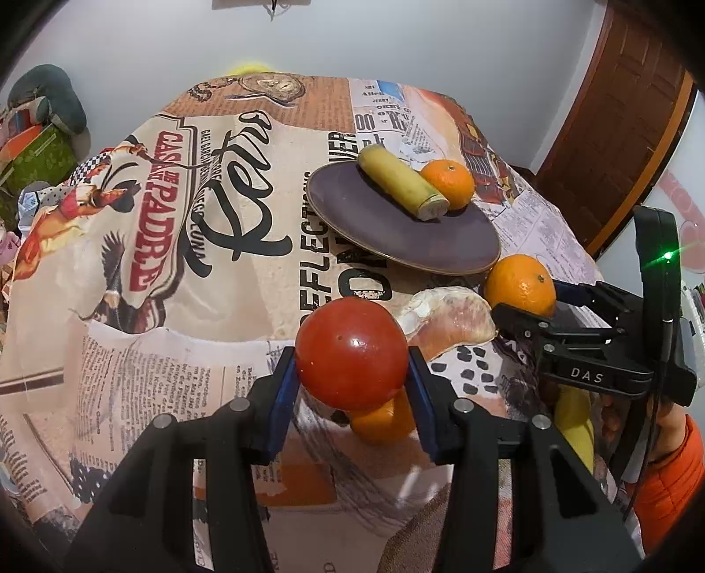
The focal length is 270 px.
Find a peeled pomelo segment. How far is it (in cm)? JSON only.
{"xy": [439, 319], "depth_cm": 17.3}
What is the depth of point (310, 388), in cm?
10.2
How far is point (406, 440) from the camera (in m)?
0.13
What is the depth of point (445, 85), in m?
1.12
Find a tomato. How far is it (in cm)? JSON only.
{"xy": [351, 355], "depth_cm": 9.6}
